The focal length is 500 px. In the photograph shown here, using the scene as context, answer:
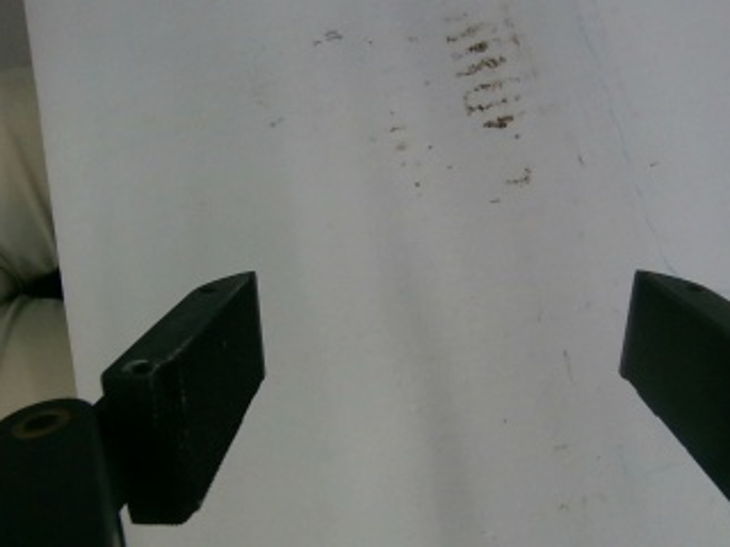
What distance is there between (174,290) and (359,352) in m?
0.098

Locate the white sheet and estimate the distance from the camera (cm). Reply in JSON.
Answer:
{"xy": [395, 283], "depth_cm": 24.9}

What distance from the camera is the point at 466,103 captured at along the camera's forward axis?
0.858ft

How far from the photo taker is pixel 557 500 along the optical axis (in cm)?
22.9

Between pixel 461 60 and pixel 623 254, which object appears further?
pixel 461 60

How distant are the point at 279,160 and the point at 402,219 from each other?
0.072 metres

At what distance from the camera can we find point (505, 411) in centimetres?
23.6

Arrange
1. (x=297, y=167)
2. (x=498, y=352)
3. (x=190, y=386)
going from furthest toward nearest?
(x=297, y=167) > (x=498, y=352) > (x=190, y=386)

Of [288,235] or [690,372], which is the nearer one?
[690,372]

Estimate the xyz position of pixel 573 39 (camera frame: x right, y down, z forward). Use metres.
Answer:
(0.115, -0.129, 0.264)

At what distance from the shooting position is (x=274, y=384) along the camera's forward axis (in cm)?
24.5

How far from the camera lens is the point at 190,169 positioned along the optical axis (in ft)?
0.867

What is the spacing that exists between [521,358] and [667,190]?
0.118m

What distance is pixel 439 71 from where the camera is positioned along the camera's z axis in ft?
0.870

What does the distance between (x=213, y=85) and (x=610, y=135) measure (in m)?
0.214

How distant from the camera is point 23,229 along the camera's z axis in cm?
42.2

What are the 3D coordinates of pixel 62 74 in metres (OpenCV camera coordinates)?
(-0.163, -0.108, 0.277)

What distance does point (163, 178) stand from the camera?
0.264 metres
